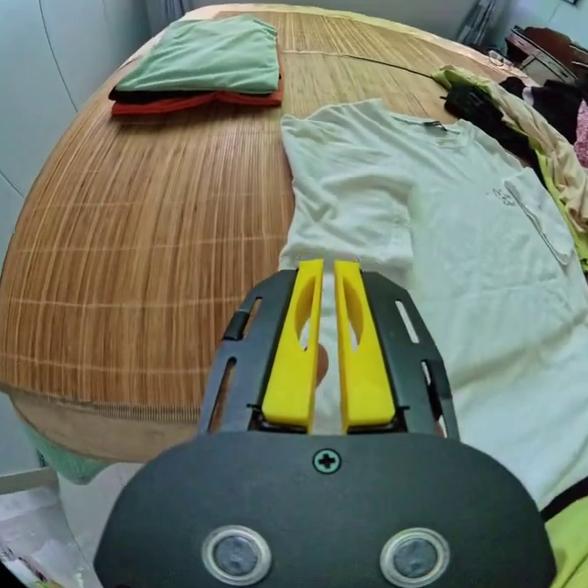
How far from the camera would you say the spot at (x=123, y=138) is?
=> 0.296 m.
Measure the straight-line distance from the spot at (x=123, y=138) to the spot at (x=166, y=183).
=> 0.152 m.
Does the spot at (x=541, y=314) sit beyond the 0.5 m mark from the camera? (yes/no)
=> No.
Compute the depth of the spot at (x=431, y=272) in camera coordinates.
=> 0.250 m.
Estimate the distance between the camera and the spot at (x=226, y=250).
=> 0.254 m.
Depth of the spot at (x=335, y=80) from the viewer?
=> 0.390 m.
